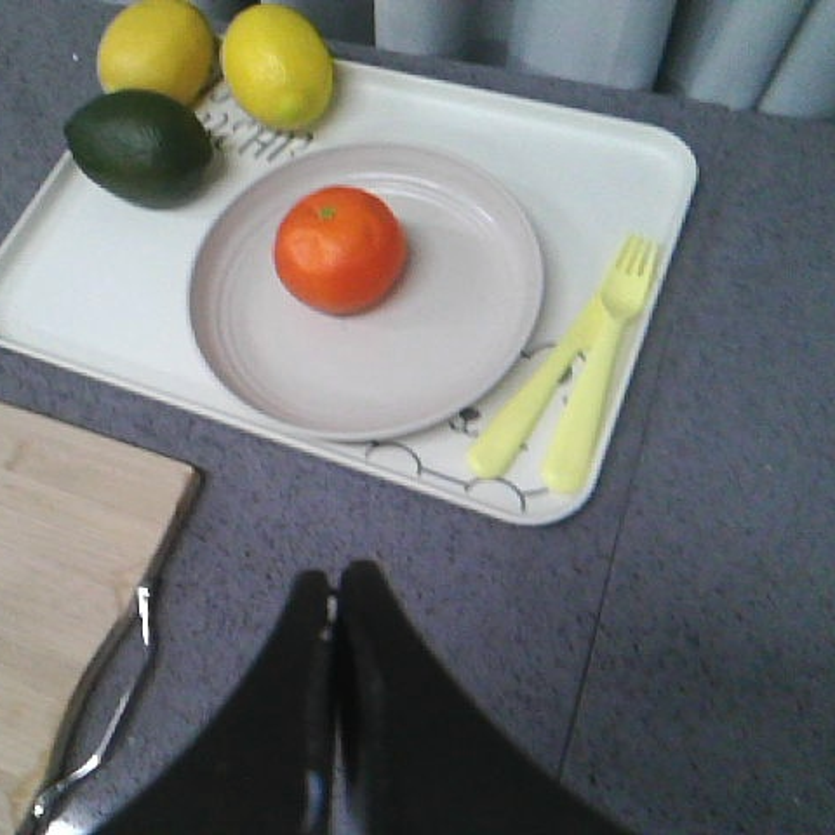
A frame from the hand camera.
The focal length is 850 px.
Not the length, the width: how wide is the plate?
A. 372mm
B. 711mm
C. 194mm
C
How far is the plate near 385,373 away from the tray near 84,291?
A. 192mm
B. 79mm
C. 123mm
A
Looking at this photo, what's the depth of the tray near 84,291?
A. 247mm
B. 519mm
B
